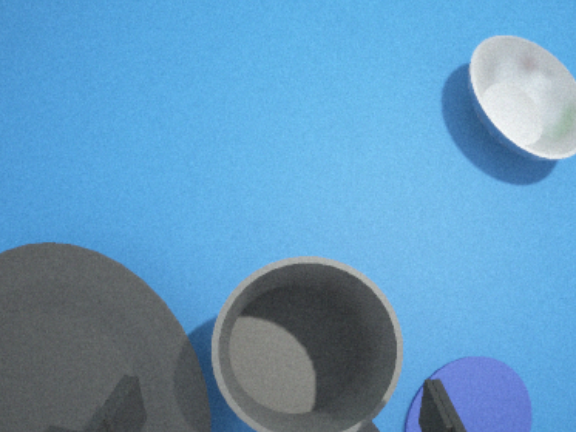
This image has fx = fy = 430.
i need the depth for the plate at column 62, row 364 227 millimetres
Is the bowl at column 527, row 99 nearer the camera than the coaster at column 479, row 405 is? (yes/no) no
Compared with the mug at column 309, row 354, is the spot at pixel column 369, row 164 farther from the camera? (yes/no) yes
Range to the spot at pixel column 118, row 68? 295 millimetres
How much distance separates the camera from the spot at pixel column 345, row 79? 306 millimetres
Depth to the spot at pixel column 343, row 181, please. 280 millimetres
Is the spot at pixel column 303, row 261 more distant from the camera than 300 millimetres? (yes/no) no
